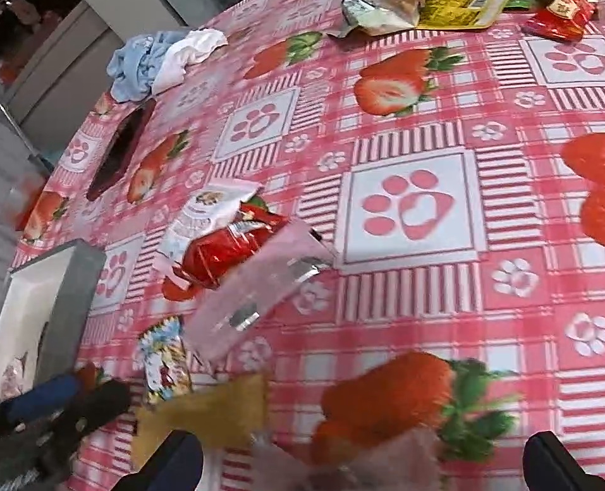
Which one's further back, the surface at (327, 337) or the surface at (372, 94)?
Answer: the surface at (372, 94)
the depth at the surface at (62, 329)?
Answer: 27.8 cm
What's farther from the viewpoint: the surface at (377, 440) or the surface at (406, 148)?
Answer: the surface at (406, 148)
